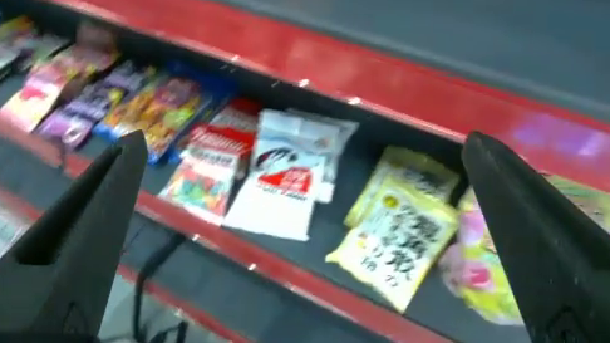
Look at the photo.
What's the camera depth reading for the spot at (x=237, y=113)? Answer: About 80.8 centimetres.
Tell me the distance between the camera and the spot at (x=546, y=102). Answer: About 26.7 centimetres.
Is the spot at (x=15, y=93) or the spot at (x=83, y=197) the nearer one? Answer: The spot at (x=83, y=197).
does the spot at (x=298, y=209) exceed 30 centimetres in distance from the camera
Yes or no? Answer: Yes.
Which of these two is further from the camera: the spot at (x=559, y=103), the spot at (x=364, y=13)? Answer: The spot at (x=364, y=13).
